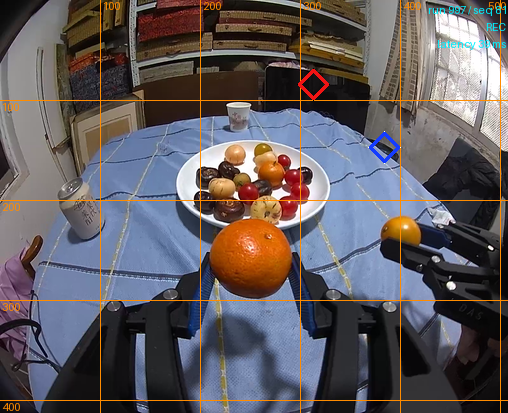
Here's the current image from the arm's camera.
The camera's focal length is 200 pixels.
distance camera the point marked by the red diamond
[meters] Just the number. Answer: 1.191
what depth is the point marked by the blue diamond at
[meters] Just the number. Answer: 1.329
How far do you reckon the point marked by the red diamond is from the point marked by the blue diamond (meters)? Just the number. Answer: 0.796
